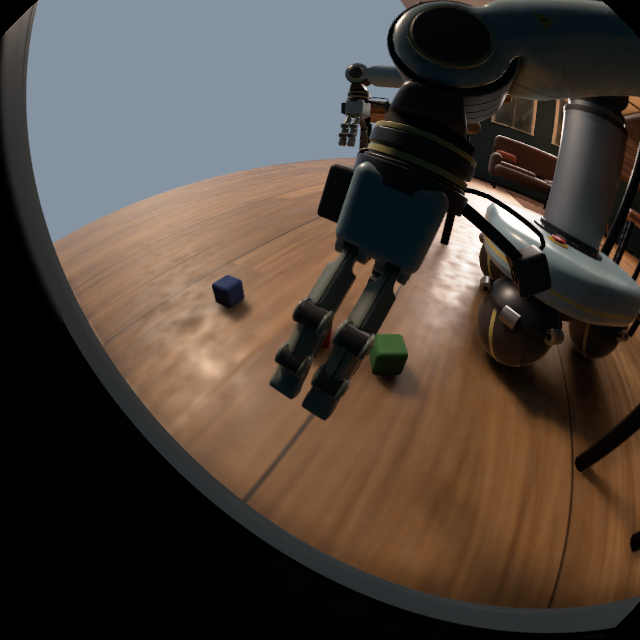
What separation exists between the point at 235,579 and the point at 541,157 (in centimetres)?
654.0

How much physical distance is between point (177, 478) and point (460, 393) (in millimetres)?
465

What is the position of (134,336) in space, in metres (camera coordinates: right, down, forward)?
(-0.418, 0.037, 0.475)

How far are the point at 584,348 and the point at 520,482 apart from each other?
1.433ft

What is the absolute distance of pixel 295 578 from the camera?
18.4 centimetres

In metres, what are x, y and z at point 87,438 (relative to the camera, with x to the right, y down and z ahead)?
(-0.244, 0.125, 0.170)

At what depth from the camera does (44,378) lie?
5.87 inches

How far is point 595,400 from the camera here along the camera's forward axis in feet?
1.084

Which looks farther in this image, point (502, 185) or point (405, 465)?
point (502, 185)

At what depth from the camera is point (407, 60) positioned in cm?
7.3

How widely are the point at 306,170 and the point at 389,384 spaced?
277.1cm

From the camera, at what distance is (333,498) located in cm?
26.7

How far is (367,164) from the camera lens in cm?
11.1

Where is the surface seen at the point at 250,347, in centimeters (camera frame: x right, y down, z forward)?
(-13.0, 5.2, 46.8)

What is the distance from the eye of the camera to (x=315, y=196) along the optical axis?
142.6 cm

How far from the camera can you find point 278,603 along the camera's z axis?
14.3 centimetres

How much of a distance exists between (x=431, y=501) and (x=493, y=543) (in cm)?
12.0

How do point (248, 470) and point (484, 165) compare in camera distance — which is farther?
point (484, 165)

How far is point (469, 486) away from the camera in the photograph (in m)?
0.263

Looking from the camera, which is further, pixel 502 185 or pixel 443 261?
pixel 502 185

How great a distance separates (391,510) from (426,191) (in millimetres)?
336

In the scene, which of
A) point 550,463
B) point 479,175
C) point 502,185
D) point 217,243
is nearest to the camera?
point 550,463

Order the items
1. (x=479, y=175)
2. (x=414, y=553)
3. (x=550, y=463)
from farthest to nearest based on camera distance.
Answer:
(x=479, y=175) → (x=550, y=463) → (x=414, y=553)
